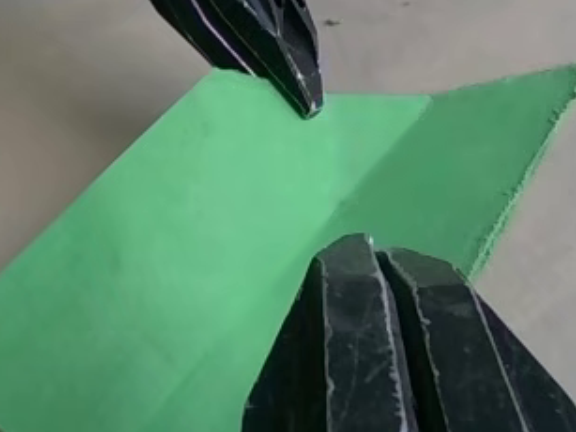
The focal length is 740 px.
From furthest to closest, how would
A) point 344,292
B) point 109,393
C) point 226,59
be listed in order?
1. point 226,59
2. point 109,393
3. point 344,292

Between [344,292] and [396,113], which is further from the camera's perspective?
[396,113]

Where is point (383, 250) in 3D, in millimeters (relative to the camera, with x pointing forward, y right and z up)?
(87, 11, -4)

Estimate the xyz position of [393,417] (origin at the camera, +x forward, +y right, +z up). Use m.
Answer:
(0.062, 0.009, -0.017)

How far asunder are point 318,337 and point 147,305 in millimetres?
83

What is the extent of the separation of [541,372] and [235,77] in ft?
0.364

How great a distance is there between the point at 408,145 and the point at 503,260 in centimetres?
3.7

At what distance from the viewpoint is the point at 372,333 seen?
70 millimetres

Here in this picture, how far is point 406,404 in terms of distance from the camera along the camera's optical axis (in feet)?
0.209

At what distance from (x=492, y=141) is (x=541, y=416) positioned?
11.5 centimetres

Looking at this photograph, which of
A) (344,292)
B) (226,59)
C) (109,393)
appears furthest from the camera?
(226,59)

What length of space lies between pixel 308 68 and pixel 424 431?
113mm

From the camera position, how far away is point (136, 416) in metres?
0.140

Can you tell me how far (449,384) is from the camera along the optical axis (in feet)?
0.213

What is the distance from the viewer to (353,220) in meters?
0.161

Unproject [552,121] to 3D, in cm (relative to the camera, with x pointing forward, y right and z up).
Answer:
(17.0, 6.3, 2.3)

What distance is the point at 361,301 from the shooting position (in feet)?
0.241

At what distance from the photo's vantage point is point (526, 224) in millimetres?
157

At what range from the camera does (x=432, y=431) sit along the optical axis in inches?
2.45

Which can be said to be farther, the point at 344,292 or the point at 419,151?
the point at 419,151

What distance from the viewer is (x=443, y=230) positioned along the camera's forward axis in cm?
15.7

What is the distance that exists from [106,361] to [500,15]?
0.435 feet
